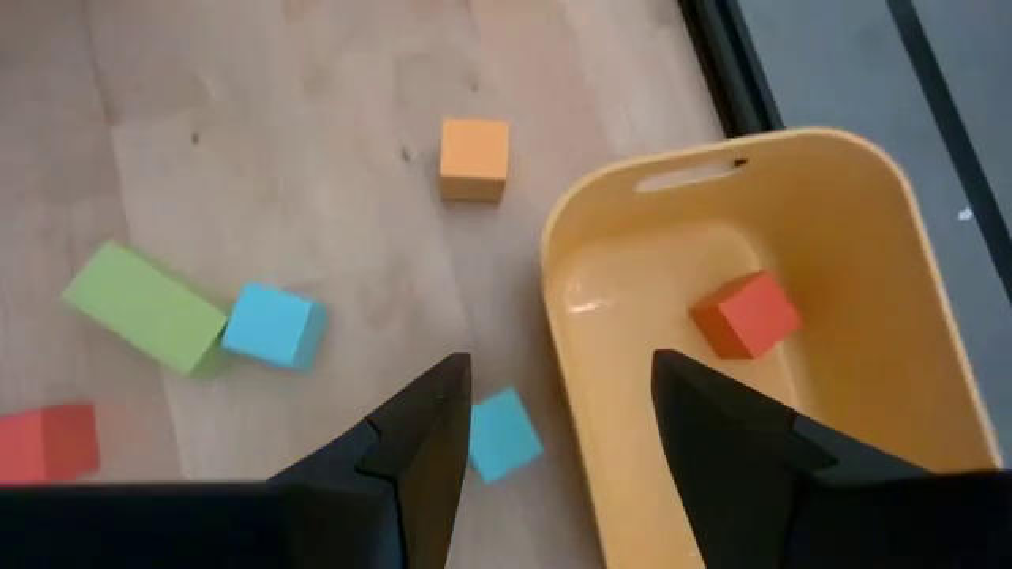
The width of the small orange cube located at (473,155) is 3.1 centimetres.
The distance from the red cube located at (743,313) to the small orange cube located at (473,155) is 13.9 centimetres.
